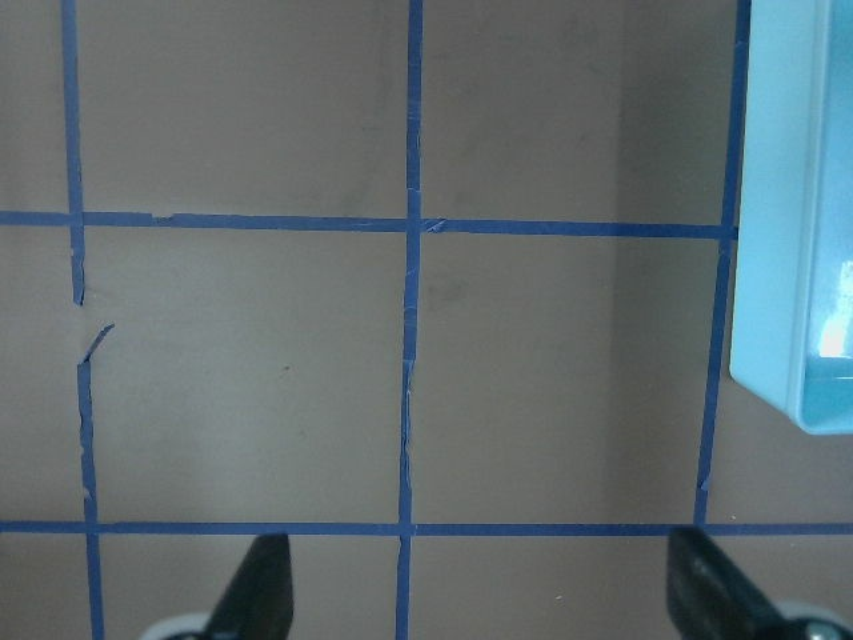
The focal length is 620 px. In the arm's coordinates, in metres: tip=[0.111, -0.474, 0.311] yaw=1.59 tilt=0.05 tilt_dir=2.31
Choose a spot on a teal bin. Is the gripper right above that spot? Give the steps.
Teal bin: at (792, 332)
Where the gripper would land: (430, 364)
Offset right in the image ≈ 0.233 m
Offset up in the image ≈ 0.026 m
Image right, in the arm's axes = (cos(yaw), sin(yaw)) = (cos(1.59), sin(1.59)) = (-0.019, 1.000)
Image up, in the arm's axes = (-sin(yaw), cos(yaw)) = (-1.000, -0.019)
Move = offset right × image right + offset up × image up = 0.233 × (-0.019, 1.000) + 0.026 × (-1.000, -0.019) = (-0.030, 0.233) m
Goal = tip + move = (0.111, -0.474) + (-0.030, 0.233) = (0.081, -0.241) m
Distance to move = √((-0.030)² + 0.233²) = 0.235 m
Lined up (within 0.02 m)? 0.235 ≥ 0.02, so no
